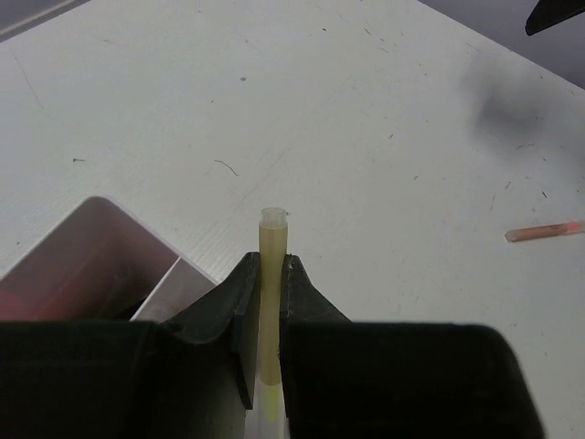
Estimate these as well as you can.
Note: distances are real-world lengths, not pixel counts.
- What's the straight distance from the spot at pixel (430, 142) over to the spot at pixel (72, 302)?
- 41.2 cm
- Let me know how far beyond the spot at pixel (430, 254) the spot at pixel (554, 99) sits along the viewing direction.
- 19.1 cm
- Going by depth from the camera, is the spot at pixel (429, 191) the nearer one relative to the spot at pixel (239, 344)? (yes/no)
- no
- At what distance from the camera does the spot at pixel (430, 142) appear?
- 44.2 cm
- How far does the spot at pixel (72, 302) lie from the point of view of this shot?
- 19.2 cm
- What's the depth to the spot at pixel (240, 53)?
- 45.0 cm
